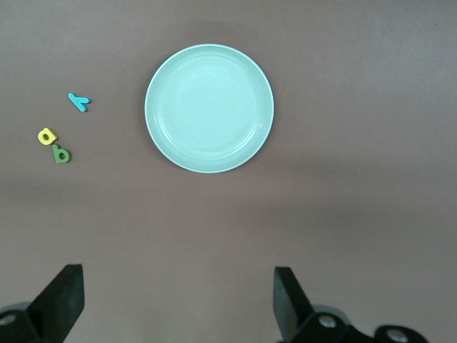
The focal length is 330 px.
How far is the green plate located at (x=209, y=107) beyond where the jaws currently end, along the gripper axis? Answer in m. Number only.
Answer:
0.367
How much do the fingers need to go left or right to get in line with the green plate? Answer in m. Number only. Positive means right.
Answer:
0.025
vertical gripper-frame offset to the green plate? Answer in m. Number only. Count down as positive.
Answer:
-0.095
